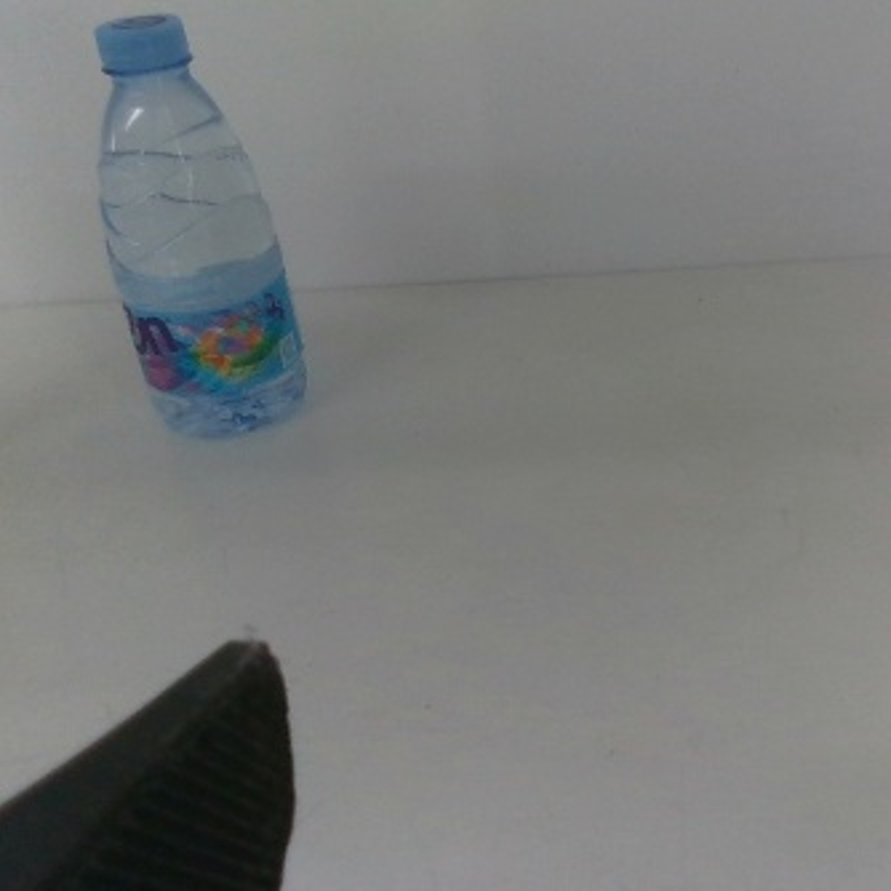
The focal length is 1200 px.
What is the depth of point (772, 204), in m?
0.63
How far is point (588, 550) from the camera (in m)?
0.43
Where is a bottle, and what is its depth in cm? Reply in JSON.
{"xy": [193, 241], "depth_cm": 47.7}
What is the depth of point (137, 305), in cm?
49.0
